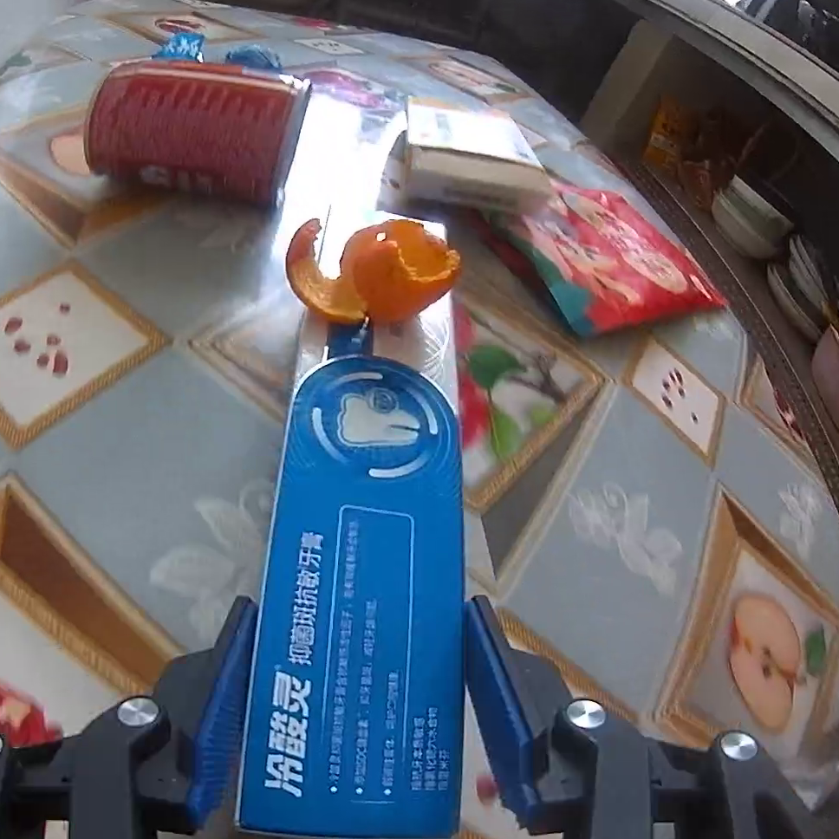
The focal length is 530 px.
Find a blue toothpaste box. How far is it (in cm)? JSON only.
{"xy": [354, 701], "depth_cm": 9.9}
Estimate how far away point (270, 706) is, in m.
0.096
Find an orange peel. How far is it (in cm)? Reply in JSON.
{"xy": [393, 267], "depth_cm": 13.1}
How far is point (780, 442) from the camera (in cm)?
25.1
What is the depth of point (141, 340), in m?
0.170
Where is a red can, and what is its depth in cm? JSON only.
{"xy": [186, 126], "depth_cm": 17.0}
